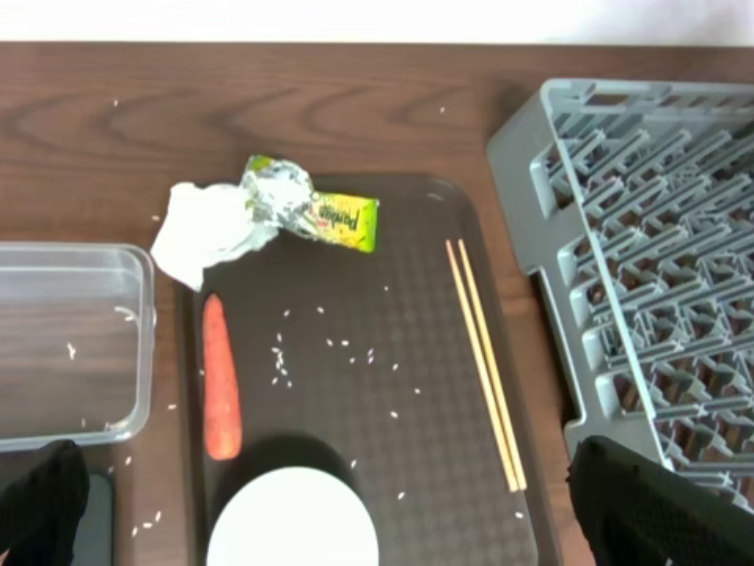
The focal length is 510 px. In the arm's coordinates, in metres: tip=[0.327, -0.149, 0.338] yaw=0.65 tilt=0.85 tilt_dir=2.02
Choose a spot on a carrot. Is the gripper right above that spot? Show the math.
Carrot: at (223, 422)
Going straight down, the gripper lands at: (231, 478)
Offset right in the image ≈ -0.011 m
Offset up in the image ≈ 0.041 m
Image right, in the arm's axes = (cos(yaw), sin(yaw)) = (cos(0.65), sin(0.65)) = (0.796, 0.605)
Image up, in the arm's axes = (-sin(yaw), cos(yaw)) = (-0.605, 0.796)
Move = offset right × image right + offset up × image up = -0.011 × (0.796, 0.605) + 0.041 × (-0.605, 0.796) = (-0.034, 0.026) m
New position = tip + move = (0.327, -0.149) + (-0.034, 0.026) = (0.293, -0.123) m
Length of the move = √((-0.034)² + 0.026²) = 0.043 m
Lined up (within 0.02 m)? 0.043 ≥ 0.02, so no
